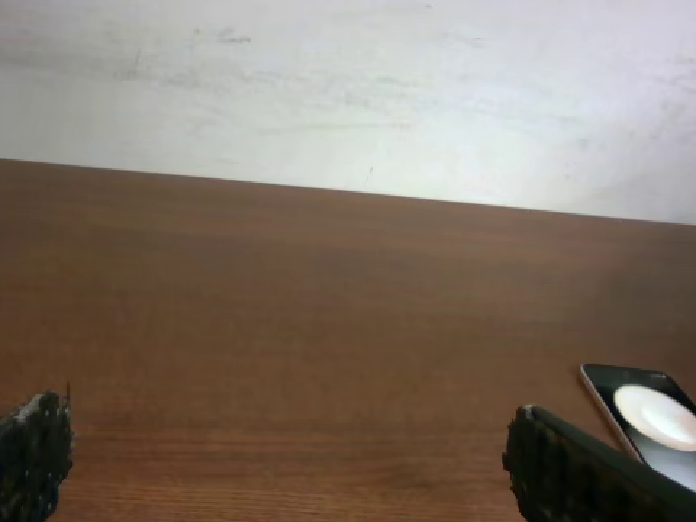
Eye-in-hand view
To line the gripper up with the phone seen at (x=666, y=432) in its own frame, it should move 25 cm right and 17 cm down.
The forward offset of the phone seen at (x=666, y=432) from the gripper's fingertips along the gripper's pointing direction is 17 cm.
